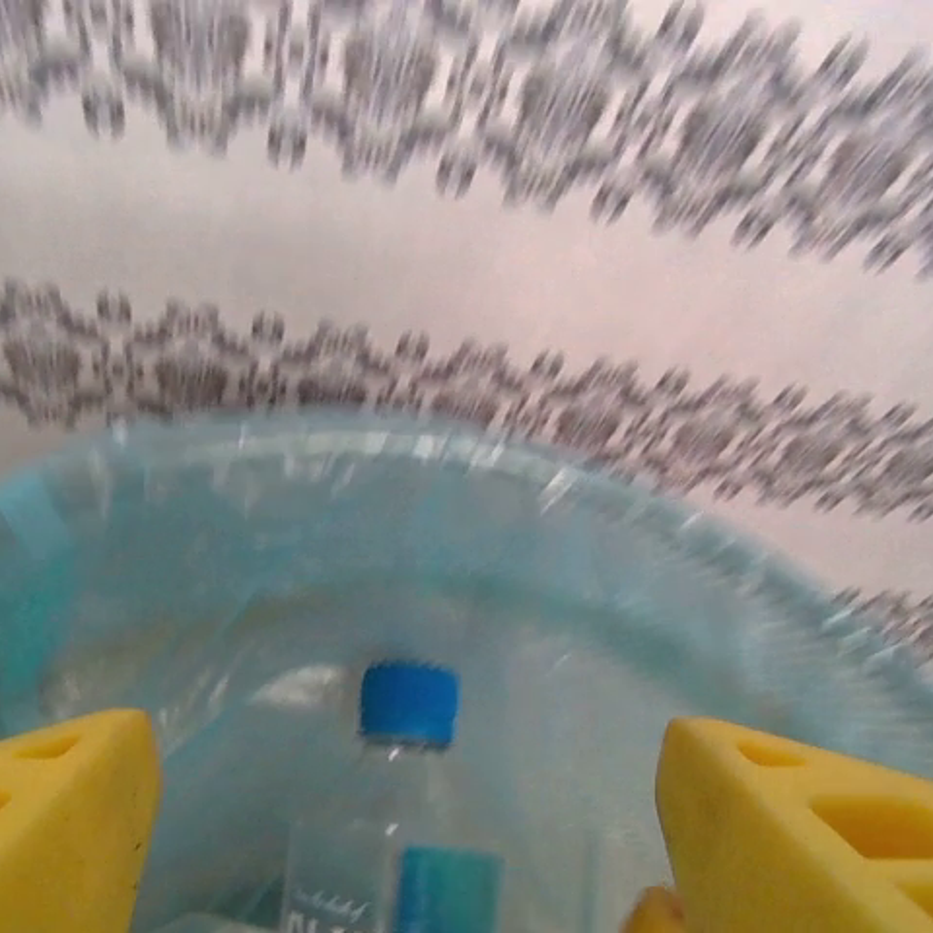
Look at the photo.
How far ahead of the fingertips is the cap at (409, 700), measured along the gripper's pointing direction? 10.2 cm more.
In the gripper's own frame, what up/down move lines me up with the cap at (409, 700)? It's 8.6 cm down in the gripper's frame.
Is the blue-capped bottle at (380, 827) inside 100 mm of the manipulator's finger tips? no
